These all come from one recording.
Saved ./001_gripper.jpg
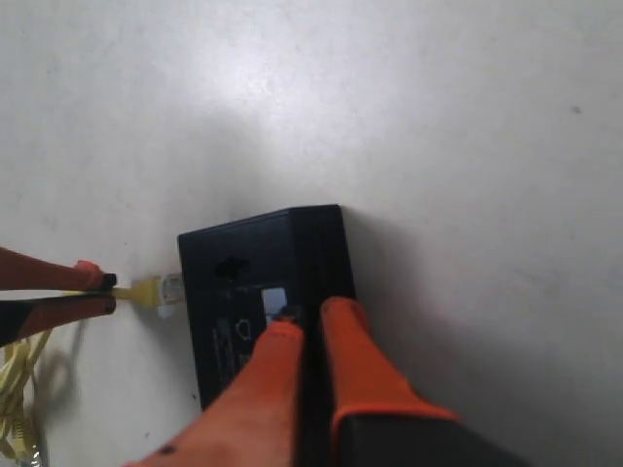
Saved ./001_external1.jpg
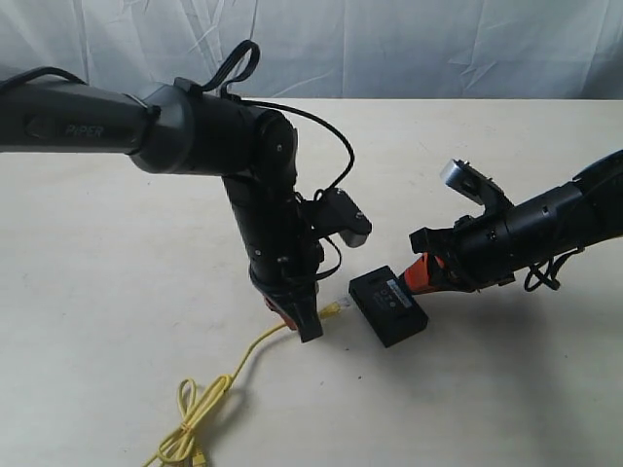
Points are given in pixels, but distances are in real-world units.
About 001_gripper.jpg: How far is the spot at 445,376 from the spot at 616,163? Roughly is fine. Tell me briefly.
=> It's about 6 centimeters.
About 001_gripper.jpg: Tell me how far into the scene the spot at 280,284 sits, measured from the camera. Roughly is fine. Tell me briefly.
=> The camera is 12 centimeters from the spot at 280,284.
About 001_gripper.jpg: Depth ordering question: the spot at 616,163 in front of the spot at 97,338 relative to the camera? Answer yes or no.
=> Yes.
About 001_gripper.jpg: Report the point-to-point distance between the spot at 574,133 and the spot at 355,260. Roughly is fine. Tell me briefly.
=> Straight line: 6 centimeters.
